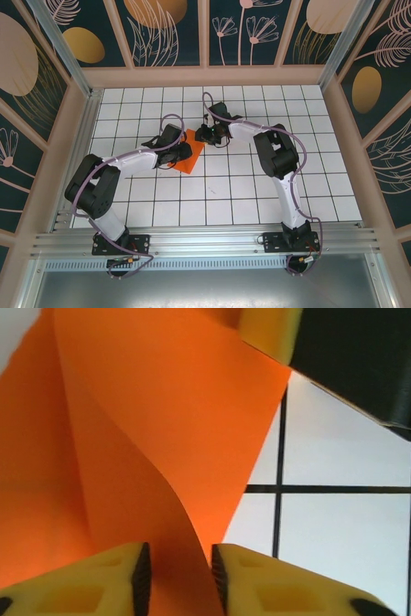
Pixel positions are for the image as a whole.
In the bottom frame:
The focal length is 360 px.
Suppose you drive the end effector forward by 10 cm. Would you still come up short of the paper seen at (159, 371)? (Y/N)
N
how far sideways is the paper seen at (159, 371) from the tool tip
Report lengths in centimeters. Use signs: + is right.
-0.8
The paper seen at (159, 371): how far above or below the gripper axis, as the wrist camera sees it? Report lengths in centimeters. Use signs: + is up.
+2.9
